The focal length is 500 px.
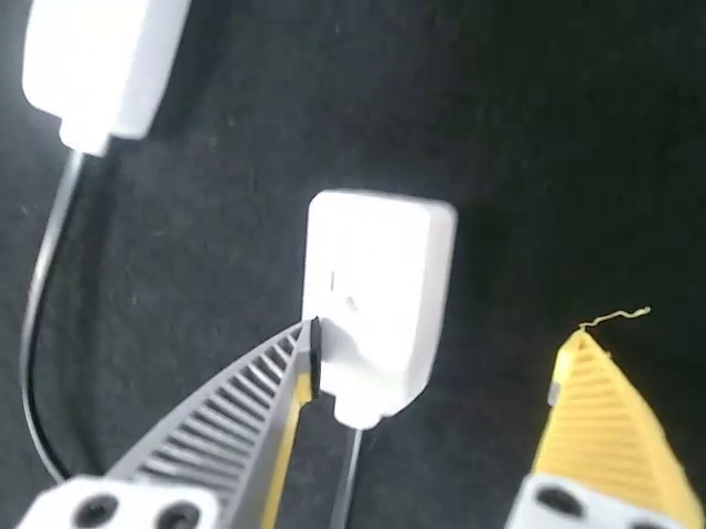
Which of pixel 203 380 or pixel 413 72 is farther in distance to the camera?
pixel 203 380

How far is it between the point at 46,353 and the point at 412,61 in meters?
0.139

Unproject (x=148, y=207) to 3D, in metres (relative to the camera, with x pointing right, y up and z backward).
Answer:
(-0.056, 0.015, -0.145)

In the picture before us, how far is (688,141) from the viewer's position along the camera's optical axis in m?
0.120

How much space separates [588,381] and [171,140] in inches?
4.79

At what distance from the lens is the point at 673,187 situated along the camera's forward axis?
12.2 centimetres

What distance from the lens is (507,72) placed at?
125mm

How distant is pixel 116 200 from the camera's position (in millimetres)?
146

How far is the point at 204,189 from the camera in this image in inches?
5.55

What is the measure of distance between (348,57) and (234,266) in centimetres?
6.4

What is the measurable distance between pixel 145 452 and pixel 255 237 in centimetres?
6.8

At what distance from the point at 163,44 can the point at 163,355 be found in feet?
0.289

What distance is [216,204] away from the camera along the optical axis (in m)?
0.141

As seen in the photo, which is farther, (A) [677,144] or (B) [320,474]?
(B) [320,474]

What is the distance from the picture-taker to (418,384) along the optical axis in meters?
0.135

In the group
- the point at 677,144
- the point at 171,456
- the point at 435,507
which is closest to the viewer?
the point at 171,456

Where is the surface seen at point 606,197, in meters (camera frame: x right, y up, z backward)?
(0.066, 0.015, -0.125)

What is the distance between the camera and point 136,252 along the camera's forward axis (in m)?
0.147

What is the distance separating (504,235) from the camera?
13.0 centimetres

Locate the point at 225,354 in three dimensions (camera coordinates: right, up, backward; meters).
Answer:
(-0.034, -0.028, -0.147)

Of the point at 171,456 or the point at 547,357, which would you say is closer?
the point at 171,456

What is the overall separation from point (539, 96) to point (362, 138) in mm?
45

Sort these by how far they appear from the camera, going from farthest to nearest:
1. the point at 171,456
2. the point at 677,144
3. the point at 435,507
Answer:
the point at 435,507
the point at 677,144
the point at 171,456
